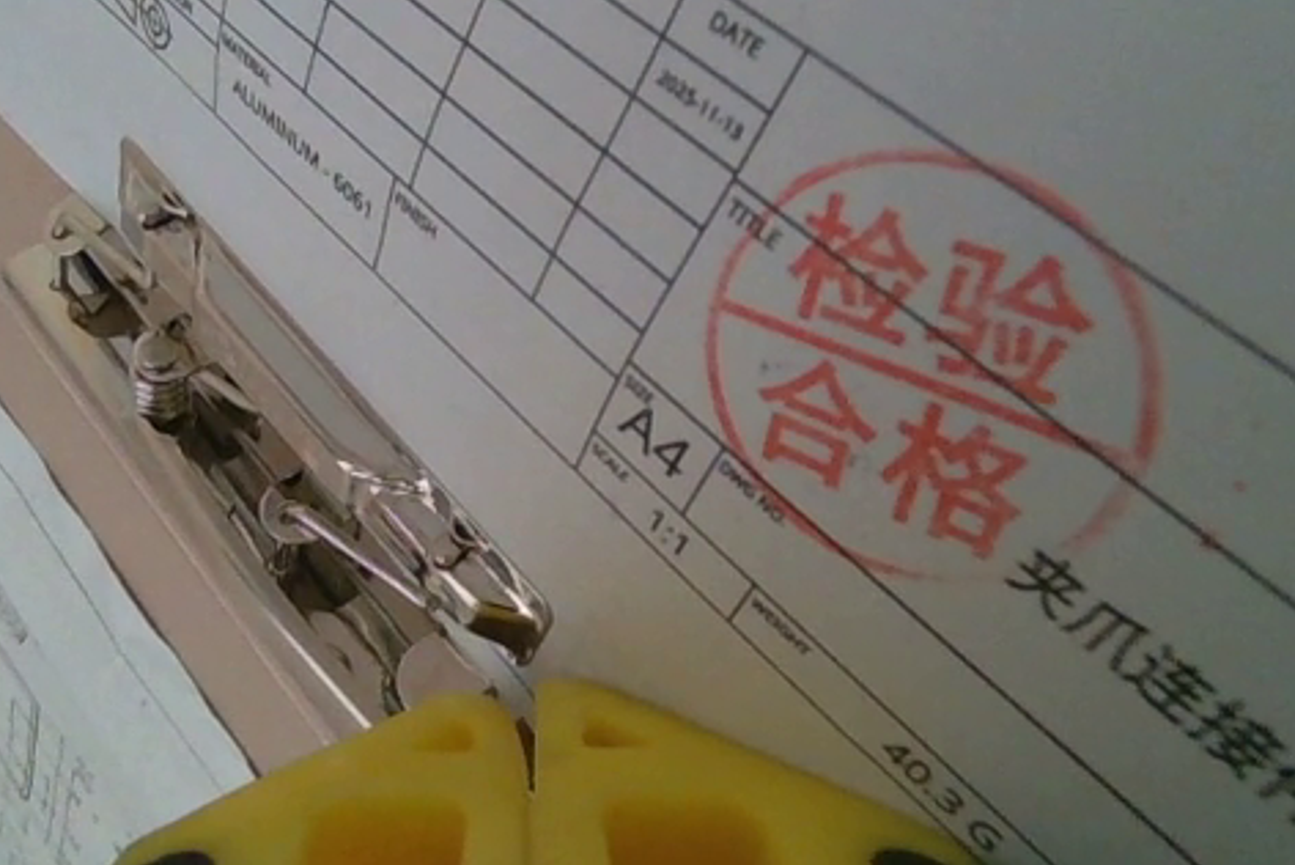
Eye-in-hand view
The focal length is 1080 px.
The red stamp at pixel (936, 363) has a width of 3 centimeters.
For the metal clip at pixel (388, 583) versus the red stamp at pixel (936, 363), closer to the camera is the red stamp.
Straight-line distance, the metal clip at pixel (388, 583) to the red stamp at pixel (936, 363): 6 centimeters.
